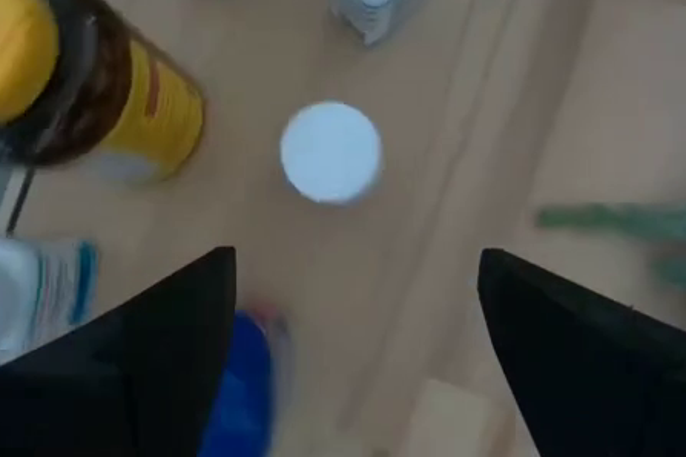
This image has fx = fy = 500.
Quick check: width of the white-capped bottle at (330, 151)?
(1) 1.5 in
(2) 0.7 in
1
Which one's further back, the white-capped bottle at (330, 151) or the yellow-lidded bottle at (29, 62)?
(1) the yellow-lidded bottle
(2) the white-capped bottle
2
